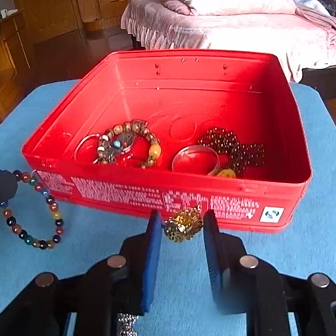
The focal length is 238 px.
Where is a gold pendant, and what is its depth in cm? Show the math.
Pixel: (182, 226)
Edges: (180, 211), (189, 239)
Apparent span = sqrt((189 - 180)^2 + (239 - 211)^2) = 29 px
Physical span ≈ 1.6 cm
Distance = focal length * physical span / apparent span = 238 * 1.6 / 29 = 13.1 cm
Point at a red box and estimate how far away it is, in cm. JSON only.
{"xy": [282, 108], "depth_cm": 24.3}
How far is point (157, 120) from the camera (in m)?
0.30
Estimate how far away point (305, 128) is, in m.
0.28
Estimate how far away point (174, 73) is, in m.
0.34
